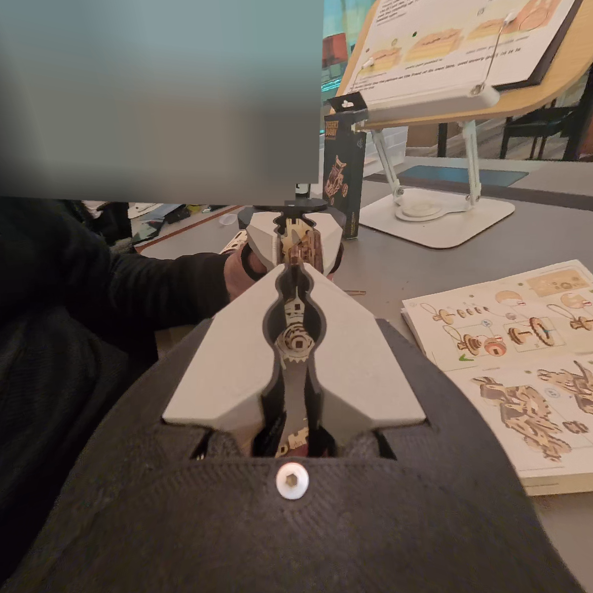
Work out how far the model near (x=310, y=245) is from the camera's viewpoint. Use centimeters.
About 15.7 cm

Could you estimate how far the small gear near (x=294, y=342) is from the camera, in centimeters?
About 16.1 cm

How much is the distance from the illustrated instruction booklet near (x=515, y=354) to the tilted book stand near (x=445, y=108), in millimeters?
About 286 mm

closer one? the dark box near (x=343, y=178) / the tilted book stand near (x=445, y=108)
The tilted book stand

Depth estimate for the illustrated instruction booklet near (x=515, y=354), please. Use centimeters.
About 22.8 cm

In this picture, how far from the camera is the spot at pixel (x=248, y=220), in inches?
About 8.5 in

